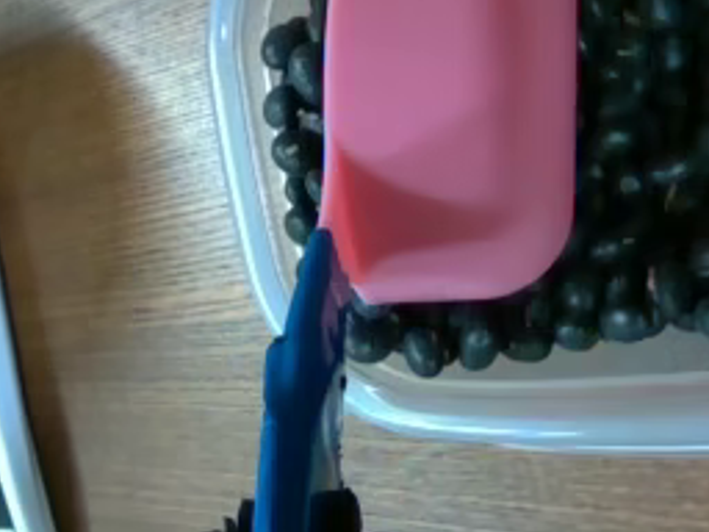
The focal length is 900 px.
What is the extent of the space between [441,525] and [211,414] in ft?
0.278

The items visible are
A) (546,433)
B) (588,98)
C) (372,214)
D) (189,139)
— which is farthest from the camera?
(189,139)

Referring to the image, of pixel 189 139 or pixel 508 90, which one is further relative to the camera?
pixel 189 139

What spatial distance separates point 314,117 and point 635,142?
6.3 cm

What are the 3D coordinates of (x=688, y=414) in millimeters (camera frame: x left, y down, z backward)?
(-53, 23, -146)

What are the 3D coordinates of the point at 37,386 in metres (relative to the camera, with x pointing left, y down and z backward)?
(0.122, 0.046, -0.340)

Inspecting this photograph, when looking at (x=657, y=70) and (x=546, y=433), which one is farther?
(x=657, y=70)

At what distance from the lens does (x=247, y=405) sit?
0.285 m

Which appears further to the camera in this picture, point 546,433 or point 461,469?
point 461,469

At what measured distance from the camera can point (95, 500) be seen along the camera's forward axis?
0.330m

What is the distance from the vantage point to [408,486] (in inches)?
10.10

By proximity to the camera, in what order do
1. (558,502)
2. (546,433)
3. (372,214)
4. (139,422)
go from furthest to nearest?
(139,422), (558,502), (546,433), (372,214)

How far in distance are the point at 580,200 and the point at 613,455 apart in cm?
7.8

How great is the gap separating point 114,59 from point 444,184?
0.634 feet

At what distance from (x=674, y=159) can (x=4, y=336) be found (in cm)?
25.1

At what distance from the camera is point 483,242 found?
0.459ft

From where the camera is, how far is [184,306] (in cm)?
29.4

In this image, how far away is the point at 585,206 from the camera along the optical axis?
177 millimetres

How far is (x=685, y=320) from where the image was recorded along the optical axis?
0.539 feet

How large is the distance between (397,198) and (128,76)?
185 mm

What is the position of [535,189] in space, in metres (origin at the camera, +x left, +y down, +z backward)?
(-0.028, -0.012, -0.140)

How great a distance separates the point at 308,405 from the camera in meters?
0.089

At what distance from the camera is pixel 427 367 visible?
0.173 metres
